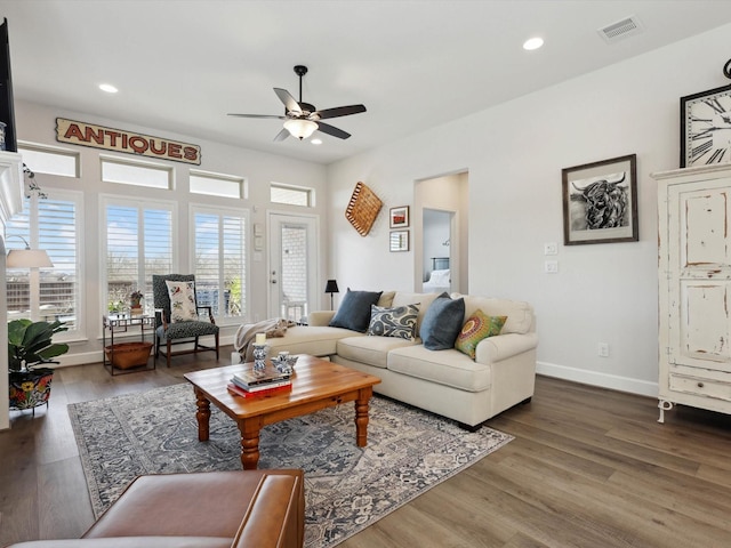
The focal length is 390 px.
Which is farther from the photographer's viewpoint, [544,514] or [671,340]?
[671,340]

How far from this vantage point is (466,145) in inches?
185

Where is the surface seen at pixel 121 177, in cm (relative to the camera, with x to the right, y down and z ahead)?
(-314, -124, 499)

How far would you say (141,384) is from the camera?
149 inches

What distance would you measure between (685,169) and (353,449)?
2816mm

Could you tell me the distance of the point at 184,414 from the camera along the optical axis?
293 cm

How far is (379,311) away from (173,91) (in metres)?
3.11

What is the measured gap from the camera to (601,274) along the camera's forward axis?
3.61m

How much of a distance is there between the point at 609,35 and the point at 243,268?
5031 millimetres

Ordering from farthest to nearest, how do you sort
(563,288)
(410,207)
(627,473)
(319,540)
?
(410,207)
(563,288)
(627,473)
(319,540)

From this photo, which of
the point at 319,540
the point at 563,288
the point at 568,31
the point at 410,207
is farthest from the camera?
the point at 410,207

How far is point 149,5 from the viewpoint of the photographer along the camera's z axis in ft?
8.87

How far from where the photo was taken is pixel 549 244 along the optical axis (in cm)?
396

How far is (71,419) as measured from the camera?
287 centimetres

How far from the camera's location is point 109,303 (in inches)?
188

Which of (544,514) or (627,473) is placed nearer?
(544,514)

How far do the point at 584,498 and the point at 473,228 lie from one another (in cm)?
323

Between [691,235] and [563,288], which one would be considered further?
[563,288]

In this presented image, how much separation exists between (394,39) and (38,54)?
3.04 metres

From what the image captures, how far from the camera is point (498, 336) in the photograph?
9.37ft

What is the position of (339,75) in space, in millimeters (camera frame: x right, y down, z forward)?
(-245, -1892, 3701)

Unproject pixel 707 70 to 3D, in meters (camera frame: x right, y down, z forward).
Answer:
(2.68, -1.60, 3.04)

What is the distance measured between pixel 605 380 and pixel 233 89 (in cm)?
460
